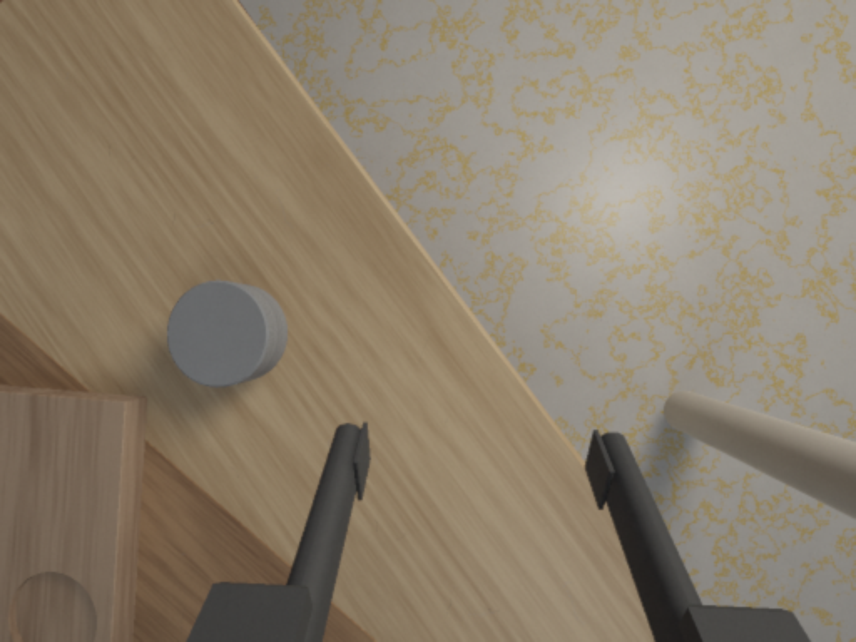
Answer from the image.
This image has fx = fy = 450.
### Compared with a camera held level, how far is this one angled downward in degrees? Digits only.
85

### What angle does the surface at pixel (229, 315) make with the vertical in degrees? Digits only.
90

